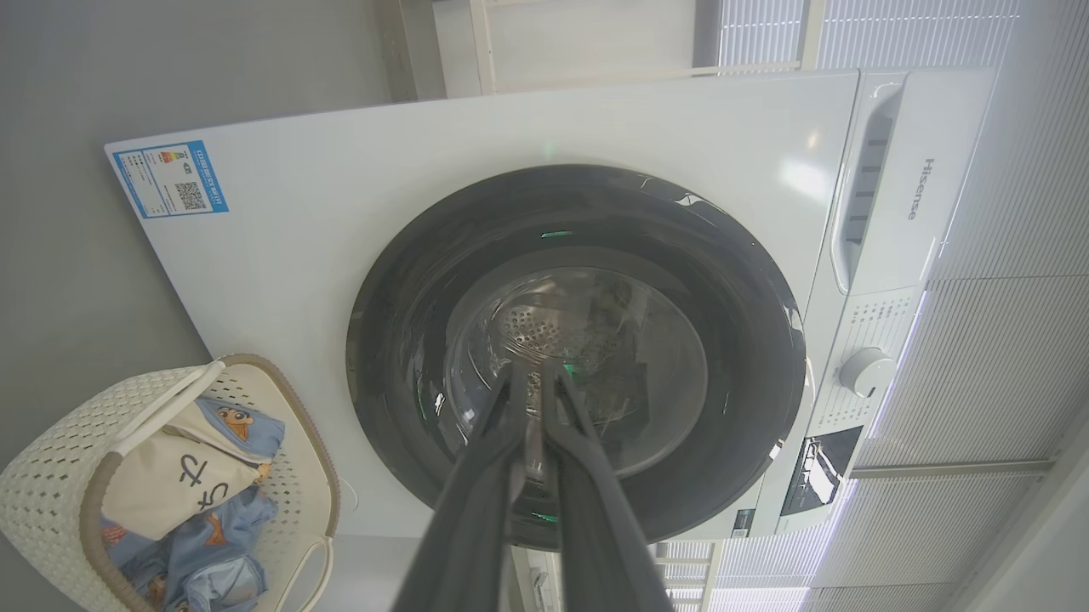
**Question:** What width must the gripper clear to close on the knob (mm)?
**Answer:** 54

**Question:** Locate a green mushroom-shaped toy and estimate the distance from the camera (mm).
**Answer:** Green mushroom-shaped toy not visible.

